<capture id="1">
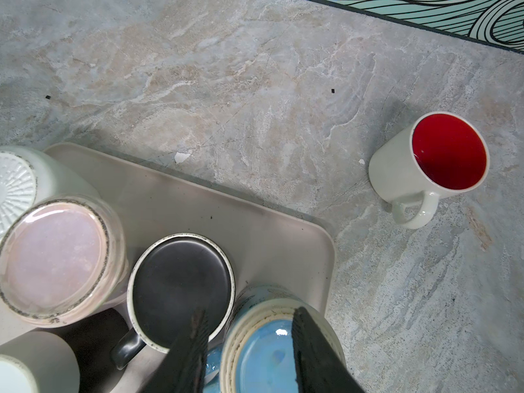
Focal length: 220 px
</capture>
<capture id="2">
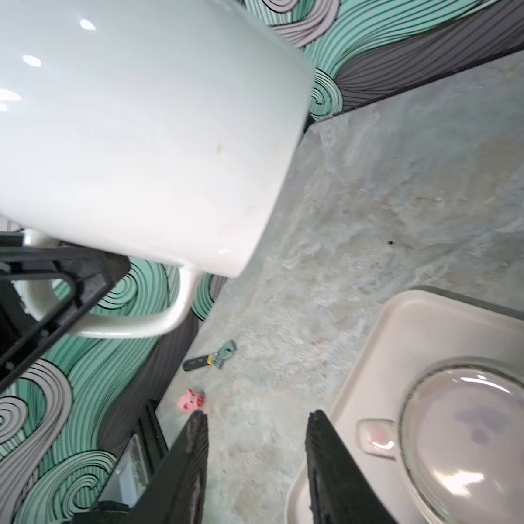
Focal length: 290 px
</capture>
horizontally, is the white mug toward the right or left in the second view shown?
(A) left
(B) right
(A) left

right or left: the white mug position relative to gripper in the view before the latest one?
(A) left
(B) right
(B) right

